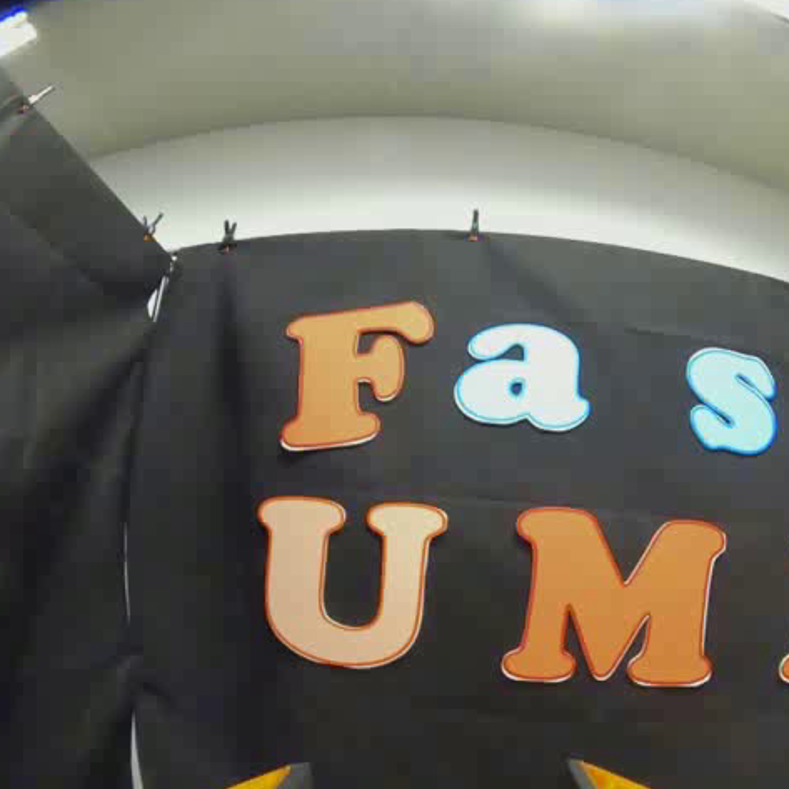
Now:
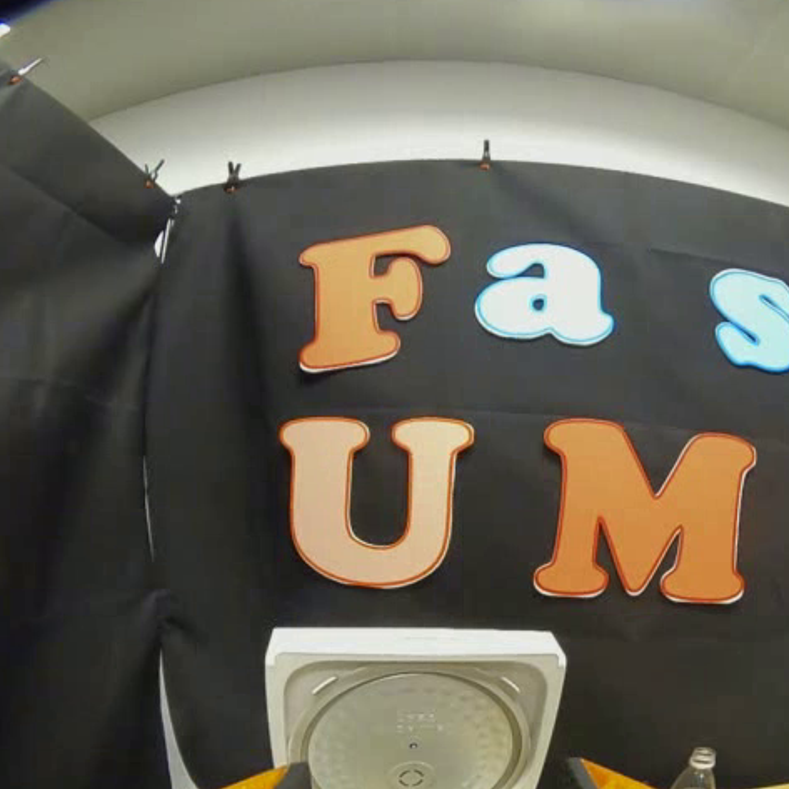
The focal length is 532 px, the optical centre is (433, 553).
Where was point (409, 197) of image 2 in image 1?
[396, 270]
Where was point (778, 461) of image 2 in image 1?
[748, 545]
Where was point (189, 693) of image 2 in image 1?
[160, 757]
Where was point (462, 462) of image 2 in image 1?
[436, 548]
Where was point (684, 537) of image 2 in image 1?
[652, 623]
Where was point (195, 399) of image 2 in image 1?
[179, 468]
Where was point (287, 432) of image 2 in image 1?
[266, 510]
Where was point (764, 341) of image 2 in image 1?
[738, 423]
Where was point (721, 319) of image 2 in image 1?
[696, 402]
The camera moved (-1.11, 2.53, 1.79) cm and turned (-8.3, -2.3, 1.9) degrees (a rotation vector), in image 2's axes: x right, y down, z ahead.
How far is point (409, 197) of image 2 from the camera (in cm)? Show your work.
Same point in image 1: (396, 270)
Lens distortion: too large to triangulate
Depth ~ 82.8 cm
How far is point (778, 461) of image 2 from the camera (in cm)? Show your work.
Same point in image 1: (748, 545)
Lens distortion: too large to triangulate
Depth ~ 78.8 cm
